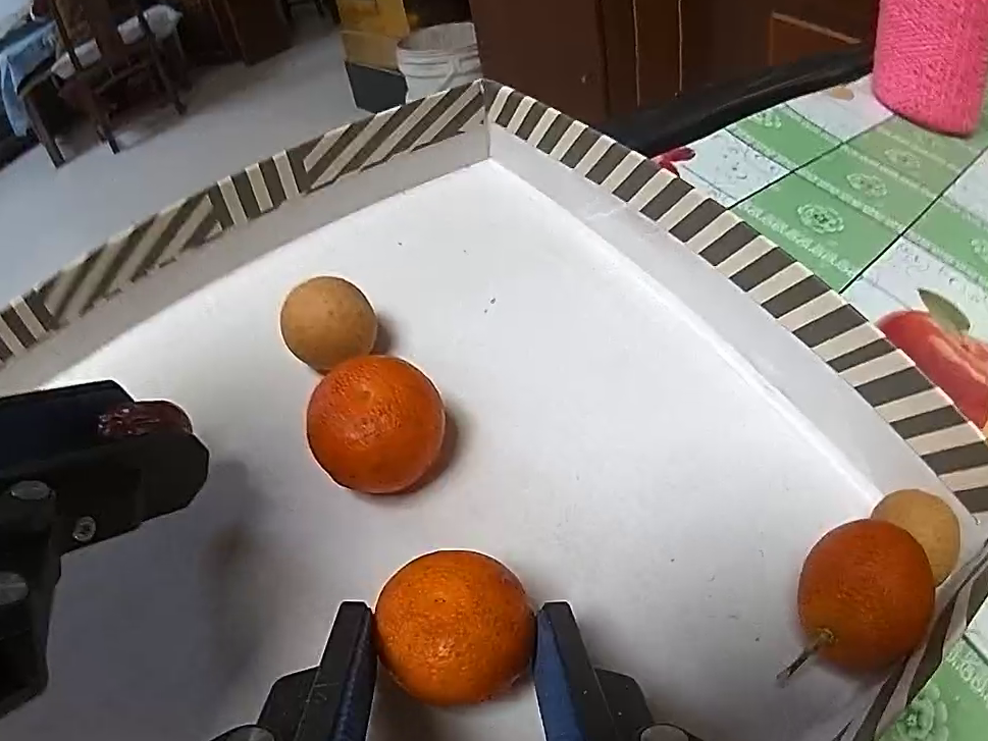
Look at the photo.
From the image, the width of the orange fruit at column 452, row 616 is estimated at 29 millimetres.
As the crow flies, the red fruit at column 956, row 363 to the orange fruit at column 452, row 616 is 189 millimetres.
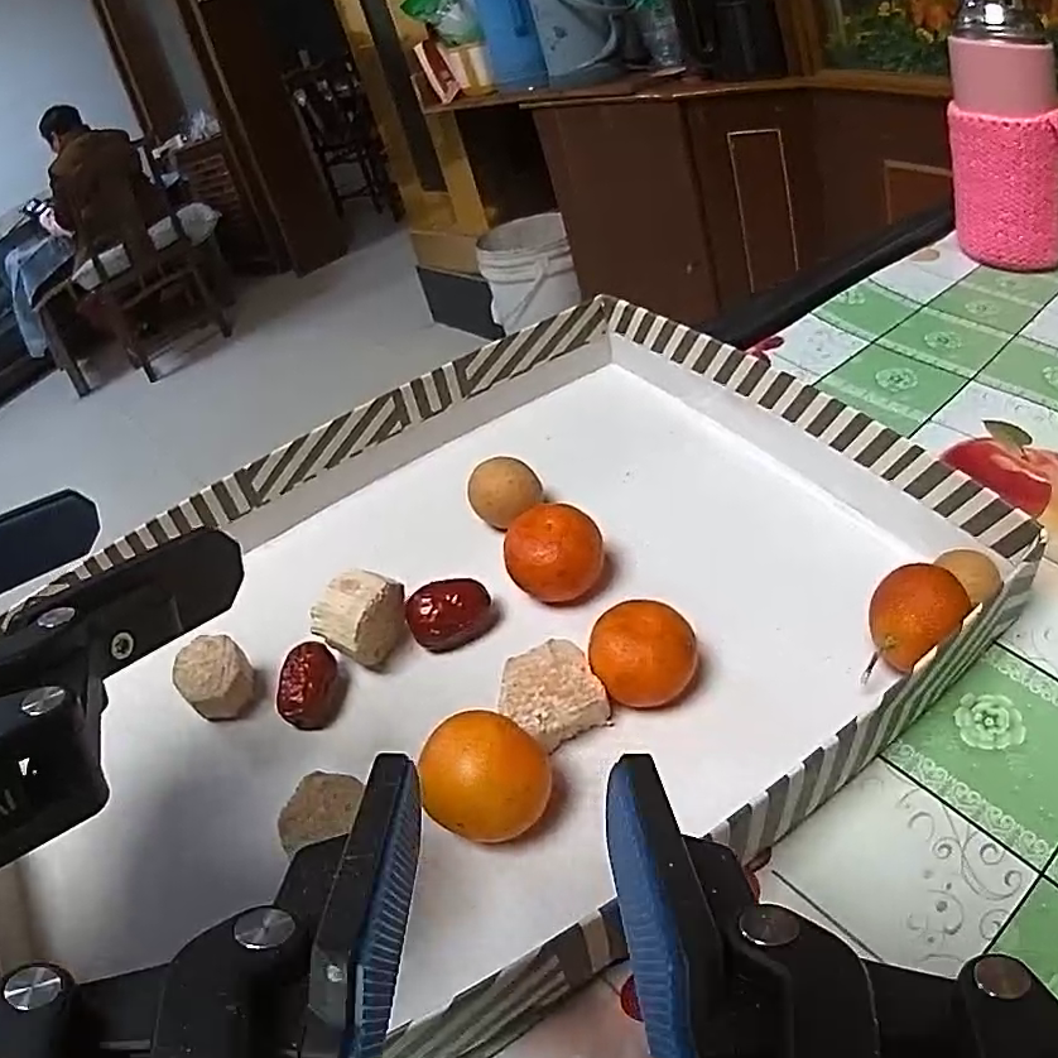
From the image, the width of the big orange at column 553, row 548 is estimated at 32 millimetres.
